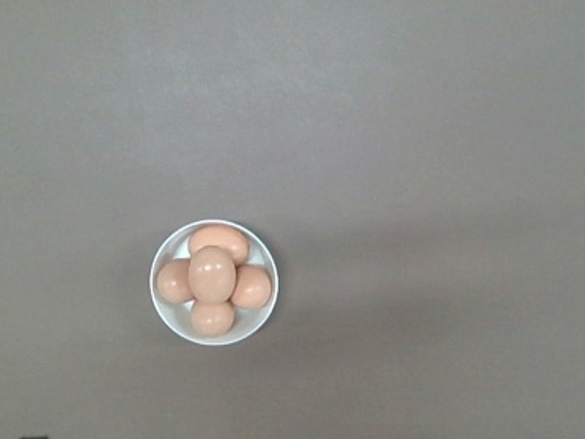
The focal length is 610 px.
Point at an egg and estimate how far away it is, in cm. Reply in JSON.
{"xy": [214, 235], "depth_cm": 56.7}
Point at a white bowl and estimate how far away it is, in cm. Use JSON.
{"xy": [175, 317], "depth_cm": 58.1}
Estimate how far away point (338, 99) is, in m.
0.589
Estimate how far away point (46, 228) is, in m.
0.609
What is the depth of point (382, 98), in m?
0.588
